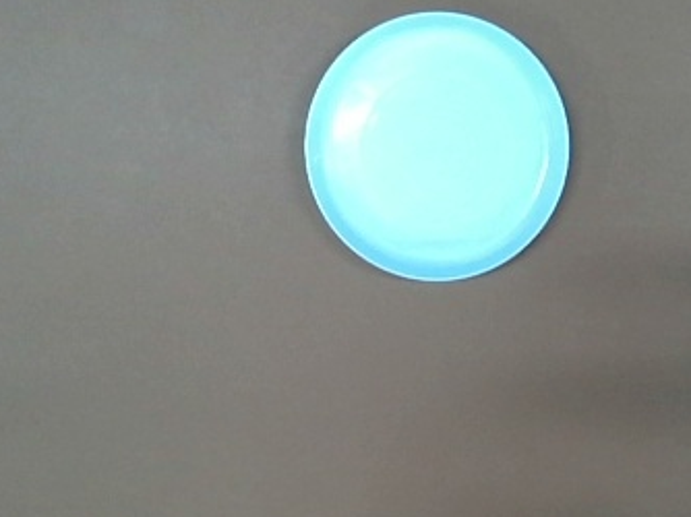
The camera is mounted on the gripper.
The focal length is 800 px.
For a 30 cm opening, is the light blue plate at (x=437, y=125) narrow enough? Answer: yes
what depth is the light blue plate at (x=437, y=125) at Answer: Somewhere near 22.6 in.
